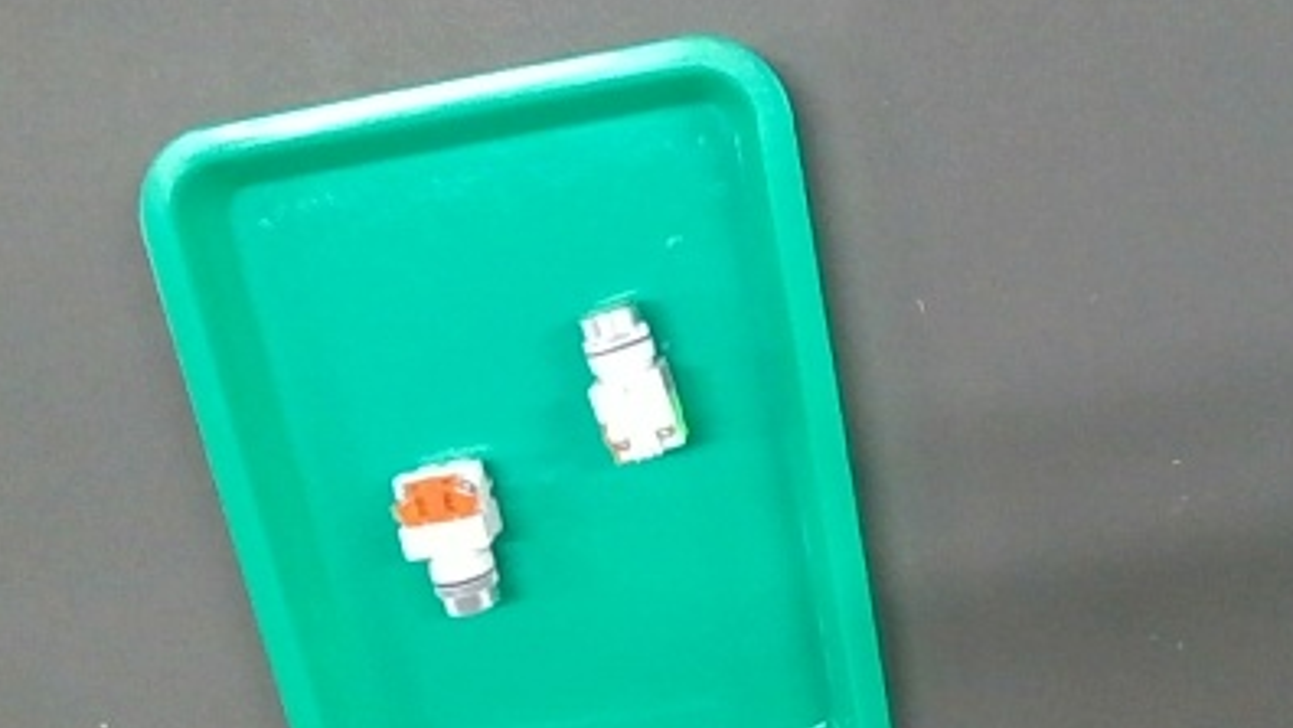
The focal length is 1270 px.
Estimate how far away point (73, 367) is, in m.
0.546
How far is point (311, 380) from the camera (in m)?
0.547
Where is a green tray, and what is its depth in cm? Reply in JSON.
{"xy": [380, 269], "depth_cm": 53.3}
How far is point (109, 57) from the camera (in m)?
0.510
